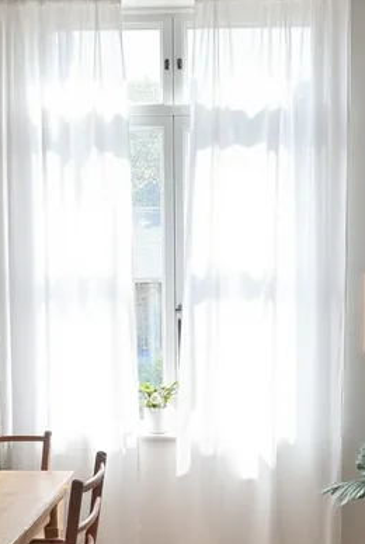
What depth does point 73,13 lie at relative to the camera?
11.1 feet

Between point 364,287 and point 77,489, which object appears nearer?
point 77,489

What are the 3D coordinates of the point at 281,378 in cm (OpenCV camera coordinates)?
(42, 45, 331)

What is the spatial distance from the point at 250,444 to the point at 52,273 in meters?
1.12

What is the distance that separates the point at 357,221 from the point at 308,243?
0.90 feet

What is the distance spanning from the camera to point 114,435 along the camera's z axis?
3317mm

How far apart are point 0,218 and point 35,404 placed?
0.81 metres

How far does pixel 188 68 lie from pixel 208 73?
23 cm

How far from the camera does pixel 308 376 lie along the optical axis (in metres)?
3.30

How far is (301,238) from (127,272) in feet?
2.46

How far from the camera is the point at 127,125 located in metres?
3.38

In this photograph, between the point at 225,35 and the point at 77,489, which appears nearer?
the point at 77,489

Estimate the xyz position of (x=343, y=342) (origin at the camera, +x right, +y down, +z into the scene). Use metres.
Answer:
(0.68, 0.30, 3.32)

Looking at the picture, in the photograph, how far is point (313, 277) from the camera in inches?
130

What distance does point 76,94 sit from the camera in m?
3.39

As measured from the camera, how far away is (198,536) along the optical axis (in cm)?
332

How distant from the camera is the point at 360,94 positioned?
344cm

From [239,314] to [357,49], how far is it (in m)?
1.24

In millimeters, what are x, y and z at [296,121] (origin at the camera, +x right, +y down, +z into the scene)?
(480, -628, 3353)

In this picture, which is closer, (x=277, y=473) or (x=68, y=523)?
(x=68, y=523)

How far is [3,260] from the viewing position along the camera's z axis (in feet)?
11.1
